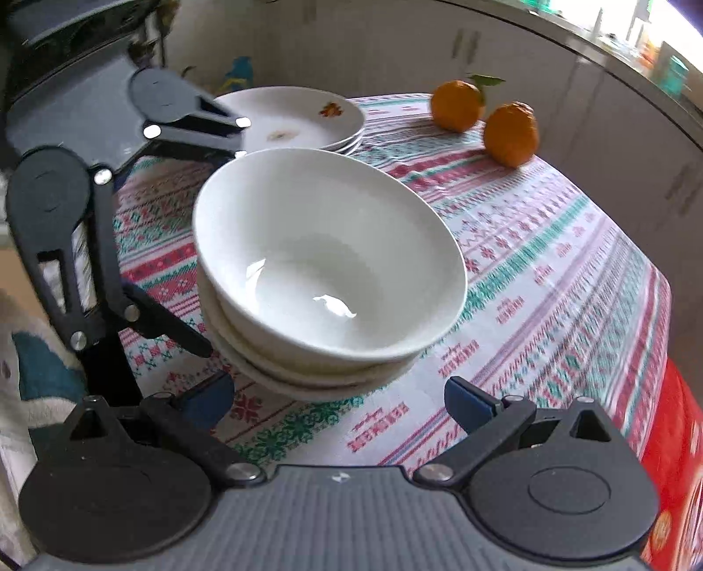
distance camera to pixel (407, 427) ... 16.8 cm.
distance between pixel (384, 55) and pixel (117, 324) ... 136.5 cm.
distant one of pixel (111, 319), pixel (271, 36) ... Pixel (271, 36).
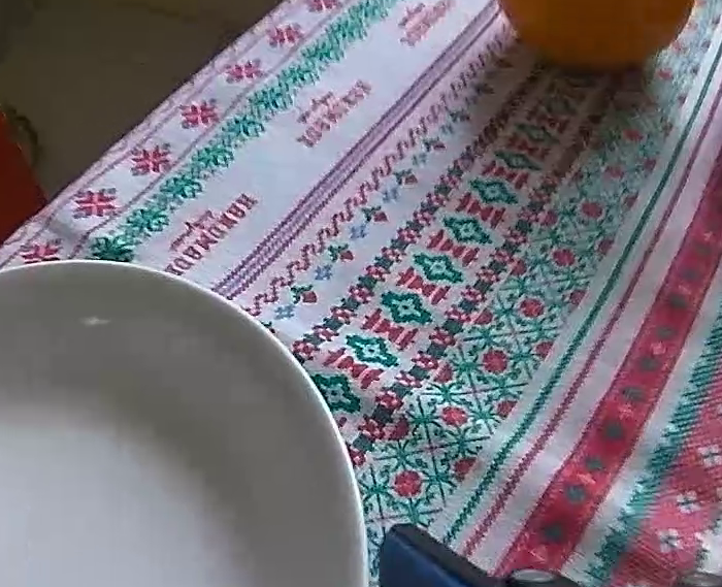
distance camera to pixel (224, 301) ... 17.8 cm.
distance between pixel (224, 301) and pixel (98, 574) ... 7.4 cm.
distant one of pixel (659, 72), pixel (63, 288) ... Pixel (659, 72).
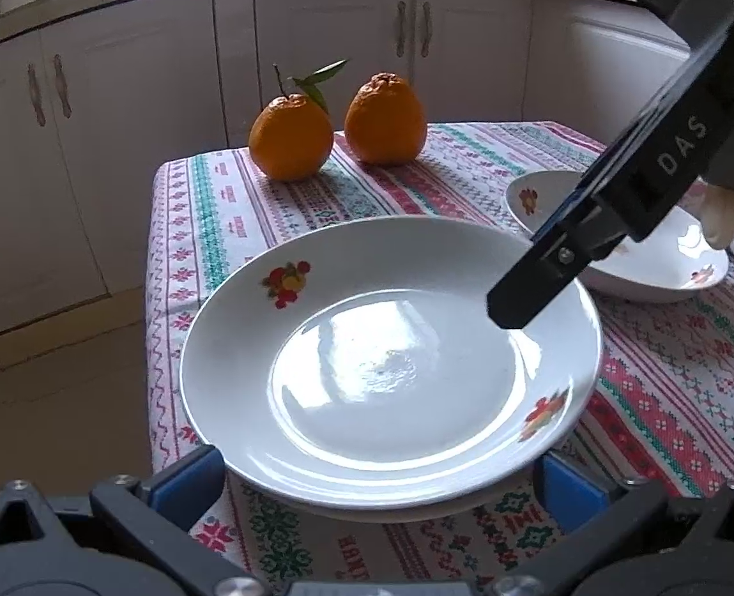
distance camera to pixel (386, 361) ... 19.9 cm.
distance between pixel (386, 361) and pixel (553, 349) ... 6.9 cm.
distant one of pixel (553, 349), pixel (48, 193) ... Pixel (48, 193).
